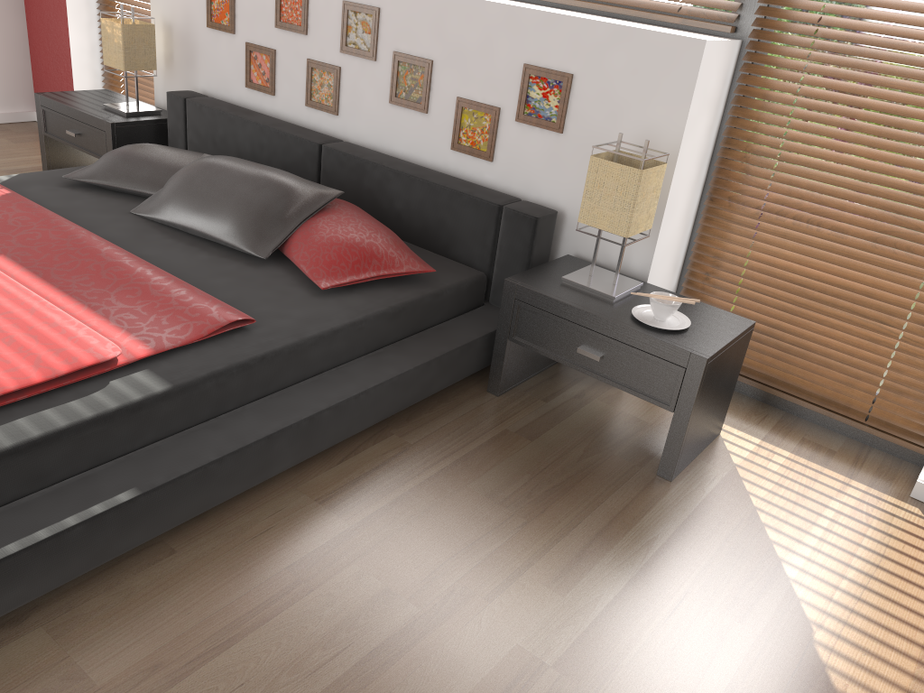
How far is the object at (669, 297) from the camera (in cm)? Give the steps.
Edges: (632, 292), (700, 302)
Actual span ≈ 20.5 cm
Span in the image = sqrt((700 - 632)^2 + (302 - 292)^2) = 69 px
Focal length ≈ 800 px
Distance from the camera = focal length * actual span / span in the image = 800 * 20.5 / 69 = 237.7 cm
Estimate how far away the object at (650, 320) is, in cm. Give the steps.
Edges: (631, 311), (690, 325)
Actual span ≈ 18.4 cm
Span in the image = sqrt((690 - 631)^2 + (325 - 311)^2) = 61 px
Distance from the camera = focal length * actual span / span in the image = 800 * 18.4 / 61 = 241.3 cm
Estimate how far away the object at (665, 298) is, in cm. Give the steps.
Edges: (633, 292), (697, 303)
Actual span ≈ 19.4 cm
Span in the image = sqrt((697 - 633)^2 + (303 - 292)^2) = 65 px
Distance from the camera = focal length * actual span / span in the image = 800 * 19.4 / 65 = 238.8 cm
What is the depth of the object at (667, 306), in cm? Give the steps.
Edges: (650, 304), (681, 304)
Actual span ≈ 9.4 cm
Span in the image = 681 - 650 = 31 px
Distance from the camera = focal length * actual span / span in the image = 800 * 9.4 / 31 = 242.6 cm
